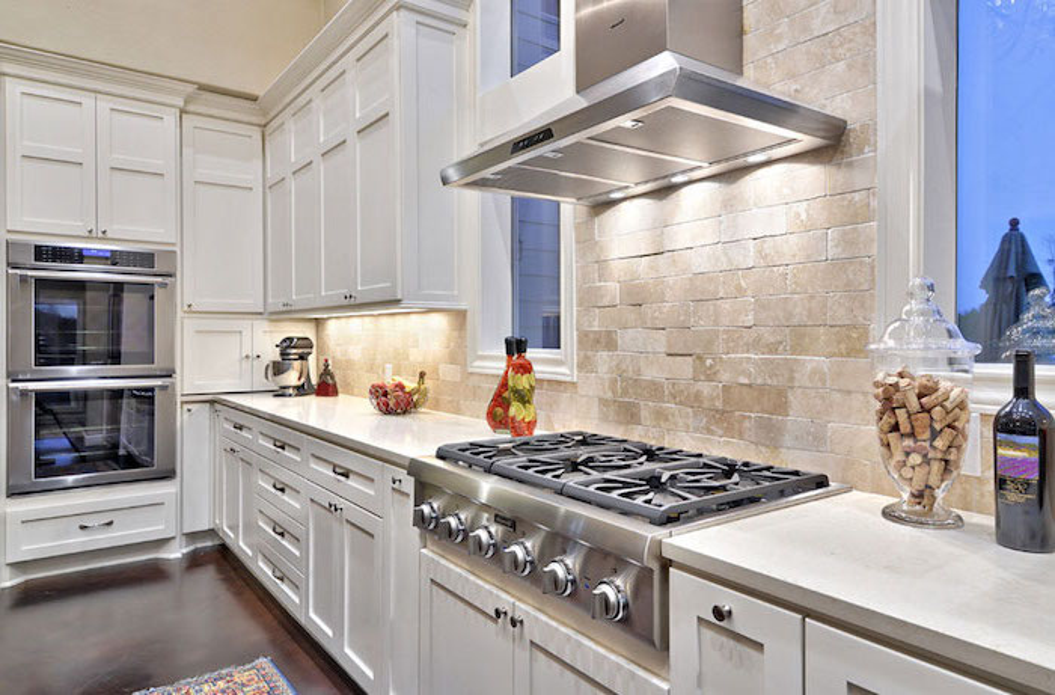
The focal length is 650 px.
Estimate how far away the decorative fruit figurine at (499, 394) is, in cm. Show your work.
Edge pixels: (505, 337), (496, 432)
Real span ≈ 34.0 cm
Span in the image = √((505 - 496)² + (432 - 337)²) = 95 px
Distance = focal length × real span / span in the image = 650 × 34.0 / 95 = 232.6 cm
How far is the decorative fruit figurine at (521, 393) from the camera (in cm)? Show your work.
Edge pixels: (522, 338), (522, 436)
Real span ≈ 34.0 cm
Span in the image = 436 - 338 = 98 px
Distance = focal length × real span / span in the image = 650 × 34.0 / 98 = 225.5 cm
